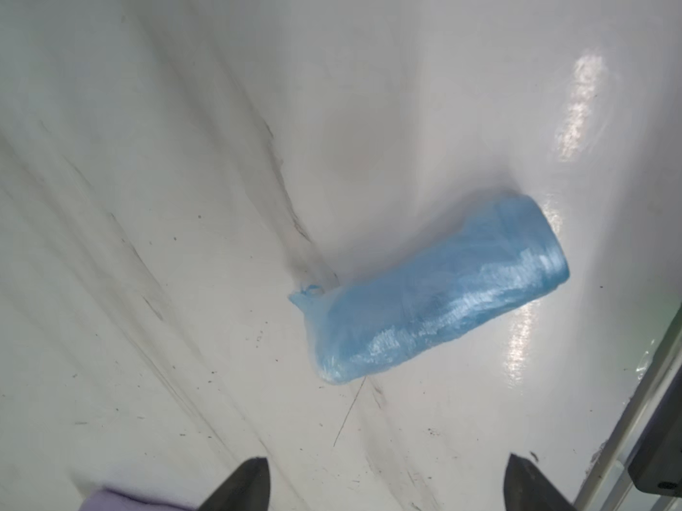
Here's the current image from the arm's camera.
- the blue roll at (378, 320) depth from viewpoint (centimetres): 13
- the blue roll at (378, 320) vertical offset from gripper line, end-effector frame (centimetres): up 2
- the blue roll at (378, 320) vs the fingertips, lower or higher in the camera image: higher
